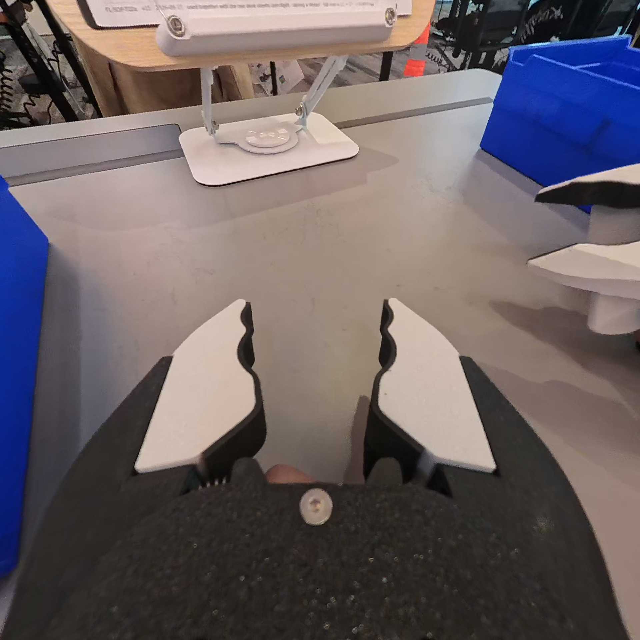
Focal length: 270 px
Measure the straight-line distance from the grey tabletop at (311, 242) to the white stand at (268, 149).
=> Approximately 18.9 centimeters.
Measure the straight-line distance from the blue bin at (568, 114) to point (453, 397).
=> Approximately 38.4 centimeters.
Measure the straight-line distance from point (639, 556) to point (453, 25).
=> Approximately 342.5 centimeters.
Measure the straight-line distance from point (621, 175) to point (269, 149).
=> Approximately 34.8 centimeters.
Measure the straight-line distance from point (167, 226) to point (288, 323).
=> Approximately 17.8 centimeters.
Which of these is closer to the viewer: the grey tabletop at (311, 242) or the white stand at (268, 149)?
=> The grey tabletop is the nearer one.
